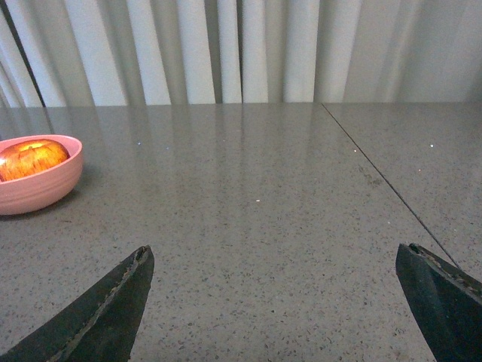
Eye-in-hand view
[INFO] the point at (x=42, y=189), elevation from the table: 3.7 centimetres
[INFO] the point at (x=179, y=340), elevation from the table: 0.0 centimetres
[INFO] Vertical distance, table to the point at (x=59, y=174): 4.7 centimetres
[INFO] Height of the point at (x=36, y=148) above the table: 6.3 centimetres
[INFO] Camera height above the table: 19.6 centimetres
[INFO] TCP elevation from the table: 12.6 centimetres
